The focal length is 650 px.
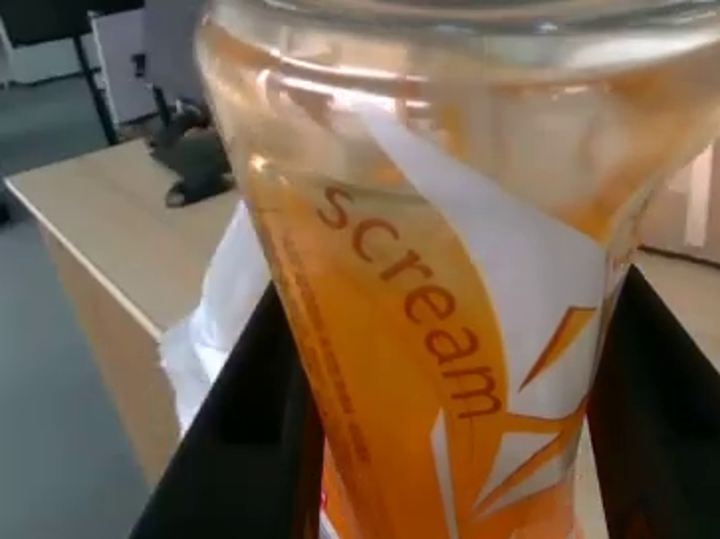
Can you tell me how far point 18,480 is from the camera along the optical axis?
204.3 cm

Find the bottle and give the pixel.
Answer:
(465, 292)

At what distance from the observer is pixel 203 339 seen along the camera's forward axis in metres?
0.473

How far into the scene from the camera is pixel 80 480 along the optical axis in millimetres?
1975

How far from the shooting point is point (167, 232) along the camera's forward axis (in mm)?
790
